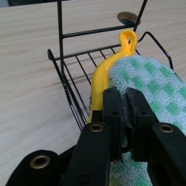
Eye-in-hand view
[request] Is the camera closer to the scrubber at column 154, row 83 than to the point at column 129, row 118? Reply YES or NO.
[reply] NO
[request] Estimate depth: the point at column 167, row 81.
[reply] 13.6 centimeters from the camera.
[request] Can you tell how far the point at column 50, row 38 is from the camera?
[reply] I'd estimate 28.4 centimeters.
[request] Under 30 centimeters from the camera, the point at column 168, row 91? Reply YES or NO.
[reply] YES
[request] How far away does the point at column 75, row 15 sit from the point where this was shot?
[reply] I'd estimate 32.5 centimeters.
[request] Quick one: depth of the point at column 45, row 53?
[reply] It's 26.4 centimeters away.
